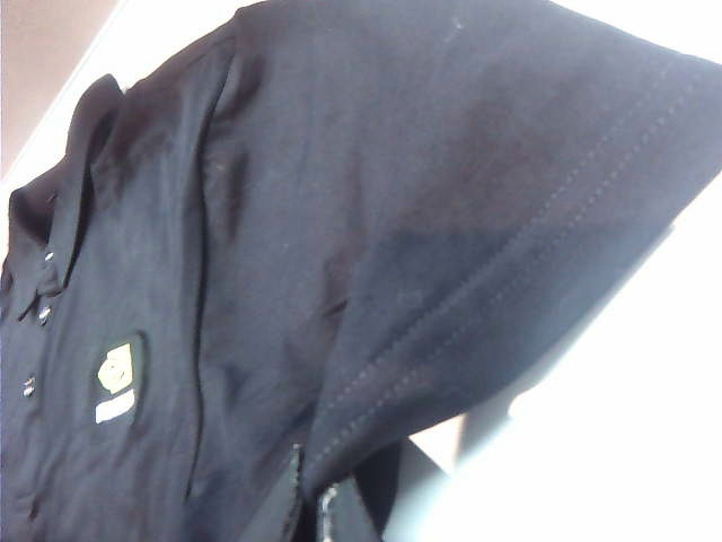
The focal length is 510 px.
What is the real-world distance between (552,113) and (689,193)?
0.03 m

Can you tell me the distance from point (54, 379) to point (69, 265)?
66 mm

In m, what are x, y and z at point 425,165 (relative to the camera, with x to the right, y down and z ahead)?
(0.015, -0.027, 0.133)

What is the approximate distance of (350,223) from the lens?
0.15 meters

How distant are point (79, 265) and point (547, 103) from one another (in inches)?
10.99

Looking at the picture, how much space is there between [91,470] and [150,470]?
55 millimetres

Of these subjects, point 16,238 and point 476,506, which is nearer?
point 476,506

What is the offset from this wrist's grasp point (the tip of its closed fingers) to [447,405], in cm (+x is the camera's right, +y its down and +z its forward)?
(2.7, -0.7, 1.9)

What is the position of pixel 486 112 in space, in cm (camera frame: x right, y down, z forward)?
(2.9, -3.8, 12.5)

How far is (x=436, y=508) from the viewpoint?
11.4cm

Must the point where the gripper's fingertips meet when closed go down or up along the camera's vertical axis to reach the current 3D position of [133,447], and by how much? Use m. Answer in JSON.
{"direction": "down", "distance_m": 0.035}

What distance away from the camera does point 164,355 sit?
0.697ft

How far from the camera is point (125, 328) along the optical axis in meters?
0.24

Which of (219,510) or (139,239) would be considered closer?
(219,510)

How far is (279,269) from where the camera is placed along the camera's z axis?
165mm

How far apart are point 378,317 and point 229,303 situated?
0.228 feet

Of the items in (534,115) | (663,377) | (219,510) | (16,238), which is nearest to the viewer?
(663,377)

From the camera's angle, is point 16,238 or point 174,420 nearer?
point 174,420

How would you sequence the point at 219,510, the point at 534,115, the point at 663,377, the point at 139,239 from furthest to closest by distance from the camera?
the point at 139,239
the point at 219,510
the point at 534,115
the point at 663,377

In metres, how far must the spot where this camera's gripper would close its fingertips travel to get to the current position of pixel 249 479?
0.07

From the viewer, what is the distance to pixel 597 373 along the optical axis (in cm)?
9.6

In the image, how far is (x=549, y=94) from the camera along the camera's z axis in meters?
0.12

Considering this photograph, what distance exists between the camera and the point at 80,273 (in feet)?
0.97

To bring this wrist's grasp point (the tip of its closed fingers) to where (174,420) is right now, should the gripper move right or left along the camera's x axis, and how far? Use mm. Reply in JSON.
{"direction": "left", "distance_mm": 63}

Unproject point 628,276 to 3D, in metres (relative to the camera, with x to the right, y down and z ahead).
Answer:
(0.049, 0.001, 0.097)

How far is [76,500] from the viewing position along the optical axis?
234 mm
